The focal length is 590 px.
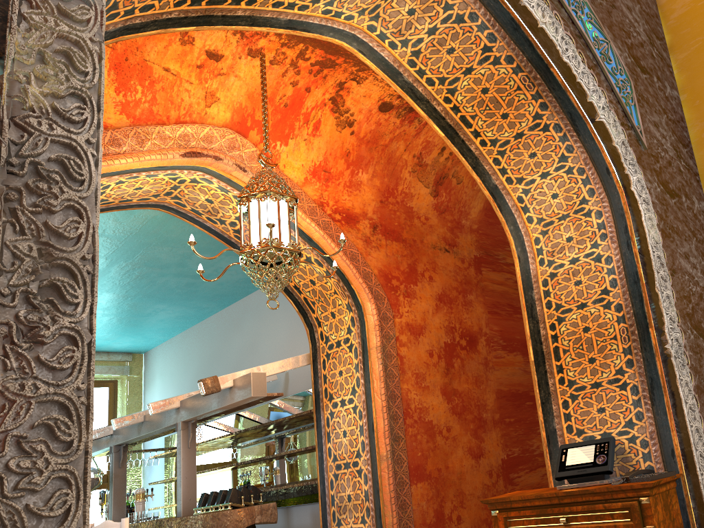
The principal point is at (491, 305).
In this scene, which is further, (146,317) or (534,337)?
(146,317)

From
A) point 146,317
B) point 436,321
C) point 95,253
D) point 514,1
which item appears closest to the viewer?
point 95,253

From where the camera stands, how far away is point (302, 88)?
5.78 meters

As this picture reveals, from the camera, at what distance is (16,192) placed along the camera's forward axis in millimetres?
1405

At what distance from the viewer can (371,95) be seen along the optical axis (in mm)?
6194

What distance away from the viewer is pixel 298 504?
783 centimetres

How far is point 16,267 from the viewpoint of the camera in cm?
136

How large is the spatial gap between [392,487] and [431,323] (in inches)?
80.7

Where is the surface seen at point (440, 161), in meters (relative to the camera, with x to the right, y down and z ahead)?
(-0.70, -1.82, 7.41)

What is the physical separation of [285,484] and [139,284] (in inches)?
138

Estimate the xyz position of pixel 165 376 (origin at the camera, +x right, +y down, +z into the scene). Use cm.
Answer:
(-619, 134, 1110)

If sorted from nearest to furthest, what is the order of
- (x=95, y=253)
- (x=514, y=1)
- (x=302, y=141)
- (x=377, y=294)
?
(x=95, y=253) < (x=514, y=1) < (x=302, y=141) < (x=377, y=294)

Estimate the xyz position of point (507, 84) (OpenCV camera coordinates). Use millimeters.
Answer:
(80, -1659, 4380)

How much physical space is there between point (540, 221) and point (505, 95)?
43.1 inches

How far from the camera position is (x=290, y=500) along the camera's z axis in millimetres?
7956

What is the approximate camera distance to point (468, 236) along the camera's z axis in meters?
8.19

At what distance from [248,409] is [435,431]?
383 cm

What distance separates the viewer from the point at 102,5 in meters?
1.68

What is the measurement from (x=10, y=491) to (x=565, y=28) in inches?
175

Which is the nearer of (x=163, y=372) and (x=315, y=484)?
(x=315, y=484)

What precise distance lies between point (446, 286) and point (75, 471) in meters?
6.30

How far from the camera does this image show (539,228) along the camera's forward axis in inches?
199

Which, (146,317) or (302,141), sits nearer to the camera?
(302,141)
